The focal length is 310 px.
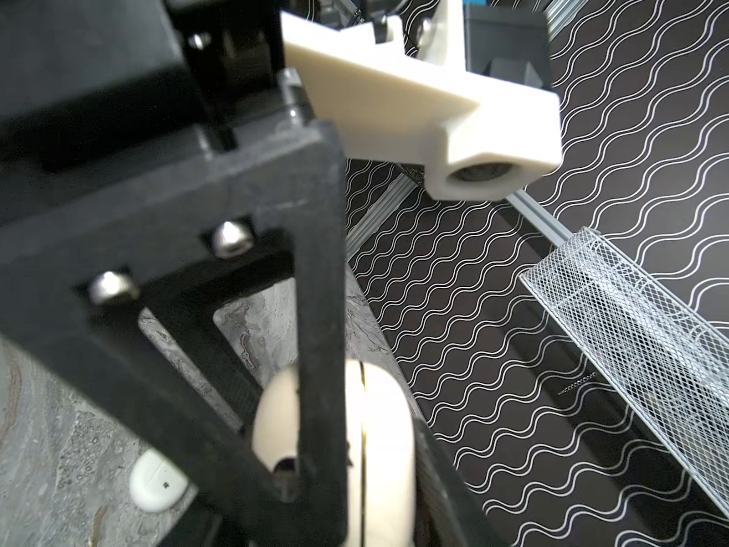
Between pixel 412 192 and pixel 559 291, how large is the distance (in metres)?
0.45

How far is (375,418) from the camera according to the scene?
0.08m

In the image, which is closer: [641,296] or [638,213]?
[641,296]

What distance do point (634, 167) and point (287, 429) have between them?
2.300ft

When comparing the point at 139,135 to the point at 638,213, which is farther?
the point at 638,213

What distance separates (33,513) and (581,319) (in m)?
0.59

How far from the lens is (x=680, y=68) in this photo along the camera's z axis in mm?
549

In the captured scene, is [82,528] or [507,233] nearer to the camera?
[82,528]

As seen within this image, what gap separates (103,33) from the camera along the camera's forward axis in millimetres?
37

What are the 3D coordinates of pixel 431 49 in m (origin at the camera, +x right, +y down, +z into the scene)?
(0.020, -0.065, 0.095)

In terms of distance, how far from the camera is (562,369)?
56.6 cm

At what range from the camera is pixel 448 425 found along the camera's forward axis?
2.152 ft

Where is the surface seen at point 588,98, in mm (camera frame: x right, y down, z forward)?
(415, -308, 617)

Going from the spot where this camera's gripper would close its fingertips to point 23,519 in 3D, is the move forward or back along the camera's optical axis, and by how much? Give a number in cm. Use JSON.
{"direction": "forward", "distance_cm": 9.9}

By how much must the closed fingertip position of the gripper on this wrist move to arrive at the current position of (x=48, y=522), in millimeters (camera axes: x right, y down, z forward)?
(-220, 124, 107)

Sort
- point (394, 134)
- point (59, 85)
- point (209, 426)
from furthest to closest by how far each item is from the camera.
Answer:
point (394, 134), point (209, 426), point (59, 85)

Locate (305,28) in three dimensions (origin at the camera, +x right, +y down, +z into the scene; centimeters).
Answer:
(-1.4, -5.5, 7.0)

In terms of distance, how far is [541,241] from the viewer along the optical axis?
622 millimetres

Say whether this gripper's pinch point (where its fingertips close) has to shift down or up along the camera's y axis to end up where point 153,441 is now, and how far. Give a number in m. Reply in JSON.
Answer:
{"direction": "up", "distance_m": 0.018}

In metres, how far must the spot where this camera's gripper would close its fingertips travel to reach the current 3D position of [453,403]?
0.63

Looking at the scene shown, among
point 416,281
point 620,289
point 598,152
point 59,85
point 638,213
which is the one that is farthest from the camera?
point 416,281

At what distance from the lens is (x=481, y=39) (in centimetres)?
8.7

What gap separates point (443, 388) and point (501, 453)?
141 mm

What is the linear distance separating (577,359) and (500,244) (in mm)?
232

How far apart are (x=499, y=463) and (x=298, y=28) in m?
0.69

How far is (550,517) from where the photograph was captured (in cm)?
53.6

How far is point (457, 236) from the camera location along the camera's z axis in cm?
72.4
